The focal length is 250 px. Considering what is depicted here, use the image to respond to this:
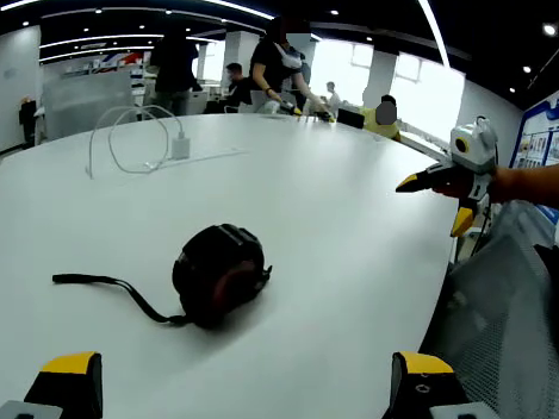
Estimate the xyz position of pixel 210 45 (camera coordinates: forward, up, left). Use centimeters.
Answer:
(583.4, 468.8, 177.9)

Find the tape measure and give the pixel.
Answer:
[221, 274]

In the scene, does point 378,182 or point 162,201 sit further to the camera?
point 378,182

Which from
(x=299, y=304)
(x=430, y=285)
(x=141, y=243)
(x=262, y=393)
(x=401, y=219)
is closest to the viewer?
(x=262, y=393)

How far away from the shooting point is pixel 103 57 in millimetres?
4421

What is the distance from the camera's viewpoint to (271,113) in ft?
5.21

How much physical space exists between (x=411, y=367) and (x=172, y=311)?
0.729 ft

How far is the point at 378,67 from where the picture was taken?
4.83 metres

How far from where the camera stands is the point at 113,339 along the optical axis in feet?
0.57

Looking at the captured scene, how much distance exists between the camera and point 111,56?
4.54 m

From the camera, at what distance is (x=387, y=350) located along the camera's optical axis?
226 mm

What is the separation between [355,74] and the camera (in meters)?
5.23

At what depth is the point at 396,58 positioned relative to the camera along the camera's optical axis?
450.9 cm

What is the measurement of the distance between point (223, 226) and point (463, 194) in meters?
0.40

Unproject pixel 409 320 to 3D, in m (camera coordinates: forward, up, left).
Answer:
(0.269, -0.135, -0.170)

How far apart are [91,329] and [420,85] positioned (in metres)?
6.10

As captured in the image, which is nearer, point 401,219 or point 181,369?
point 181,369

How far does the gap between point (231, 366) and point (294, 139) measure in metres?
0.91
